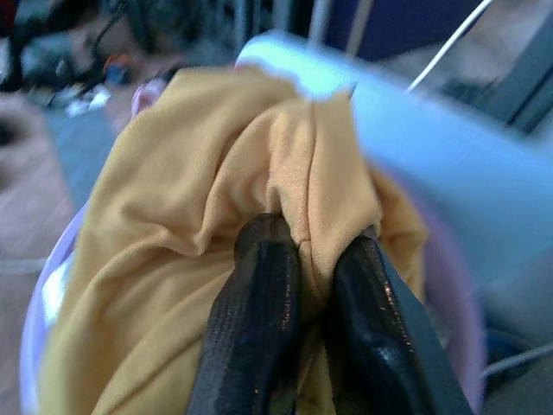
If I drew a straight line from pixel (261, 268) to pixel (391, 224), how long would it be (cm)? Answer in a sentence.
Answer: The real-world distance between pixel (261, 268) and pixel (391, 224) is approximately 6 cm.
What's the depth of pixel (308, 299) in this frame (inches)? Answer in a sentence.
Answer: The camera sees pixel (308, 299) at a depth of 3 in.
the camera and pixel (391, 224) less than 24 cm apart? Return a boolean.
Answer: true
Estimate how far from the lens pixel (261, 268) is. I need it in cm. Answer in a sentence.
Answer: The estimated depth of pixel (261, 268) from the camera is 6 cm.
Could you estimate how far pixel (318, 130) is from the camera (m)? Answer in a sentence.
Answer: The distance from the camera to pixel (318, 130) is 0.08 m.
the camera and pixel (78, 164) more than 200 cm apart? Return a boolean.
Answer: false
